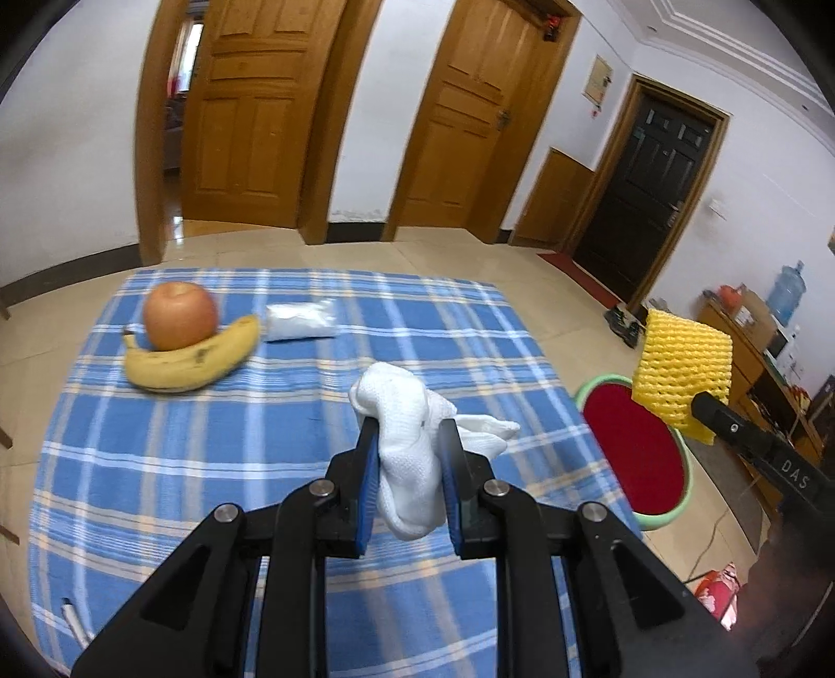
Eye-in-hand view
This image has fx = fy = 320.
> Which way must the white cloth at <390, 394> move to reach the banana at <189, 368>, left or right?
Left.
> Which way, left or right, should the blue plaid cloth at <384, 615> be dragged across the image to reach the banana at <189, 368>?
Left.
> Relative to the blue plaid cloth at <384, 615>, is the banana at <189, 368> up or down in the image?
Up.
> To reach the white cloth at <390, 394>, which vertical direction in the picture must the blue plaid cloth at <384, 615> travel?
Up.
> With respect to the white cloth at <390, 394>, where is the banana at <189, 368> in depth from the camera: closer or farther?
Farther.
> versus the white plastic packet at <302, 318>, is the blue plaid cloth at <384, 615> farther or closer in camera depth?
Closer.
